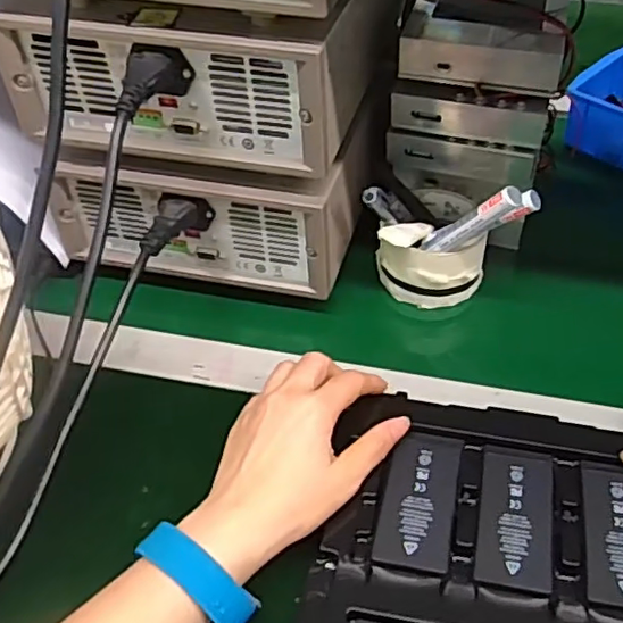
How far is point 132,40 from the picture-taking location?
16.35 inches

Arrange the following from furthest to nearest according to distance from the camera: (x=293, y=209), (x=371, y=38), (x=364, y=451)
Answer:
(x=371, y=38) → (x=293, y=209) → (x=364, y=451)

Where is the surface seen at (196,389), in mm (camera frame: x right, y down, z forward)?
(-78, 53, 479)

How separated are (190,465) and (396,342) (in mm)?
203

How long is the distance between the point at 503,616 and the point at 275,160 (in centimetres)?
30.2

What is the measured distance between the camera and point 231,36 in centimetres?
39.5

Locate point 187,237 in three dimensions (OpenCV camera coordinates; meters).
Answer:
(-0.091, -0.055, 0.516)

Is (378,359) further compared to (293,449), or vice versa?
(378,359)

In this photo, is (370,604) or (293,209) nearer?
(370,604)

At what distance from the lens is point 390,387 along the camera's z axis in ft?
1.502

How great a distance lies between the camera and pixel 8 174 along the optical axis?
52.2cm

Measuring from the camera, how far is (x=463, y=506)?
39.6 centimetres

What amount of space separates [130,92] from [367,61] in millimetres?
199

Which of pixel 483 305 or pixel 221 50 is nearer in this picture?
pixel 221 50

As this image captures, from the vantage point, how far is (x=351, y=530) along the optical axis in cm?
39.2

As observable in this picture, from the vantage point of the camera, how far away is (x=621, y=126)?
1.992 feet

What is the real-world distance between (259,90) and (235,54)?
0.025m

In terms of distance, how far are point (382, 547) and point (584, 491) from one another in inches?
4.98

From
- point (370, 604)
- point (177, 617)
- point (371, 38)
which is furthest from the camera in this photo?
point (371, 38)

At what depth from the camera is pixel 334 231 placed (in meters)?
0.493

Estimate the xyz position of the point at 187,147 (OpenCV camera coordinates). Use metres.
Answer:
(-0.081, -0.108, 0.458)

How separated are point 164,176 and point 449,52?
0.224 metres

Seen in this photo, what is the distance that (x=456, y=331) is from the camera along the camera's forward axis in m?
0.557
